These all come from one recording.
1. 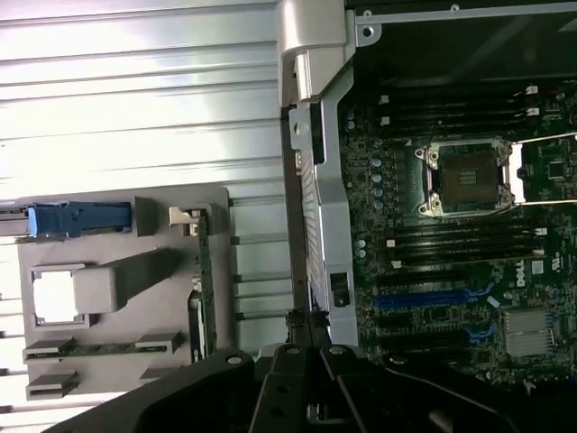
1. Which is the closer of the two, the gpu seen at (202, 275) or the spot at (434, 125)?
the gpu seen at (202, 275)
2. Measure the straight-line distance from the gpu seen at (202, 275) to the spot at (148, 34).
257 mm
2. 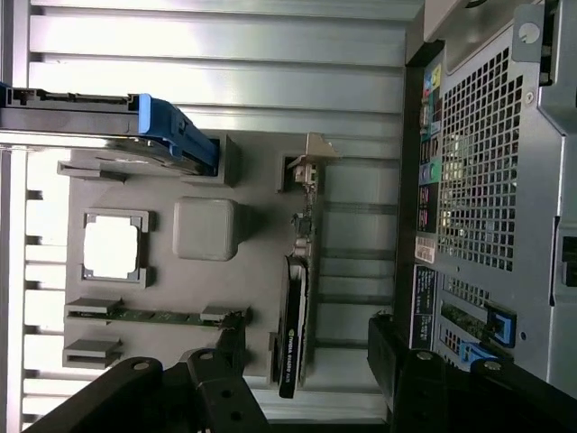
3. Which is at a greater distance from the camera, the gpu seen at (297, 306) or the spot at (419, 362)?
the gpu seen at (297, 306)
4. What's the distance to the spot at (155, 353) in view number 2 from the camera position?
305 mm
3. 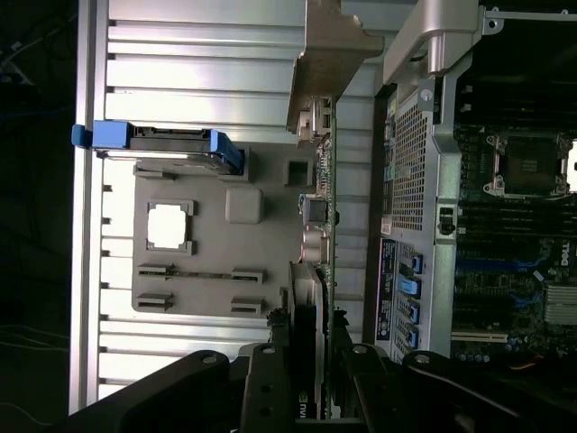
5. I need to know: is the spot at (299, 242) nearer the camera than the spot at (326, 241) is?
no
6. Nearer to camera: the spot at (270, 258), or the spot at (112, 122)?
the spot at (112, 122)
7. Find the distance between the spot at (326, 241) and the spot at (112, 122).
214 mm
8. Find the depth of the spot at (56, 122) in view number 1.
365 mm
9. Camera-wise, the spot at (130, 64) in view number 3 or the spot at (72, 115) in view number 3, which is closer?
the spot at (130, 64) in view number 3
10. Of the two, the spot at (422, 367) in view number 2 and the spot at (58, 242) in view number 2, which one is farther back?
the spot at (58, 242) in view number 2
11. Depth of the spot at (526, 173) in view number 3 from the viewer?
402 mm
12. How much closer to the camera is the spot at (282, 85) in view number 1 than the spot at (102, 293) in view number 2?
45 mm
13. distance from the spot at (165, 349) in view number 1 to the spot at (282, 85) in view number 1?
265 mm
